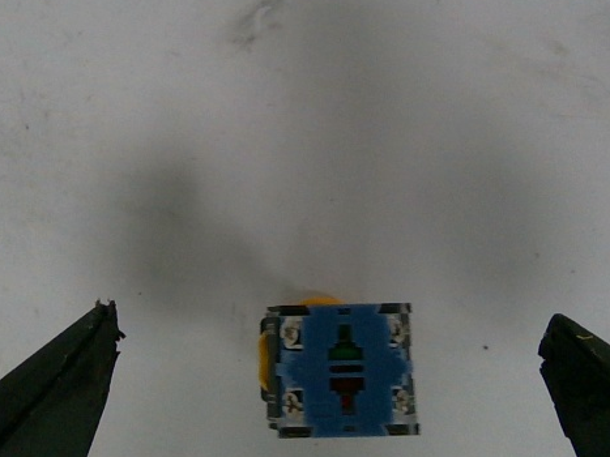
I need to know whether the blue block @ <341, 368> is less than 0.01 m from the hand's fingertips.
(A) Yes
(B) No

(B)

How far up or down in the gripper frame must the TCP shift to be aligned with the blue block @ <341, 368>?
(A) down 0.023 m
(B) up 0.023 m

(A)

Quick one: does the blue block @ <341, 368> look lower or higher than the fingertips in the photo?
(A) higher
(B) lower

(B)

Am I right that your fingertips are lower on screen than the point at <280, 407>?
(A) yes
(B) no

(B)

